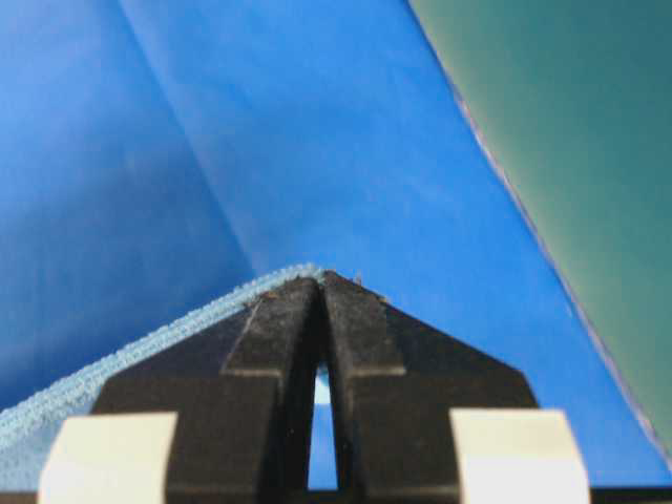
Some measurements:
- depth to pixel (x=258, y=243): 33.7 centimetres
- Distance (pixel (x=124, y=180), pixel (x=390, y=407)): 28.2 centimetres
- camera depth of pixel (x=124, y=180): 33.3 centimetres
- pixel (x=253, y=58) depth: 36.4 centimetres
- farther from camera (pixel (x=44, y=306) vs pixel (x=439, y=221)): pixel (x=439, y=221)
- distance from pixel (x=44, y=306) to pixel (x=253, y=58): 16.6 centimetres
- pixel (x=390, y=407) distance from lens: 7.9 centimetres
- depth to pixel (x=185, y=154): 34.2 centimetres
